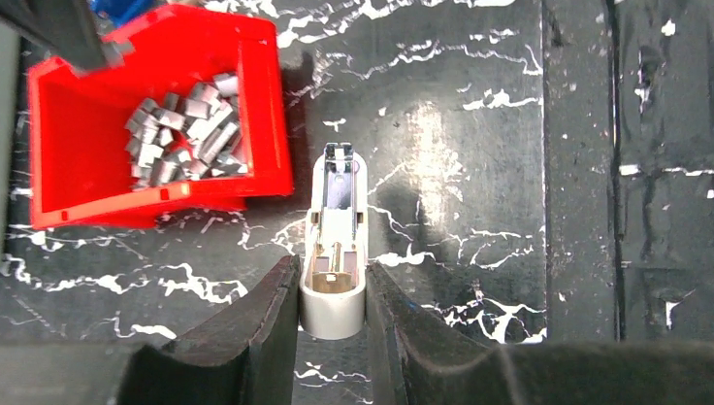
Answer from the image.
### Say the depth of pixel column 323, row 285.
14.4 centimeters

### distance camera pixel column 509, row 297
24.4 centimeters

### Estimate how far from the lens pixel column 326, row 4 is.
30.7 centimeters

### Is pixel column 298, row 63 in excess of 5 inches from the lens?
Yes

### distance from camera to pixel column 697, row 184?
22.1 centimeters

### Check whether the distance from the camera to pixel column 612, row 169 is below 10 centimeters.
No

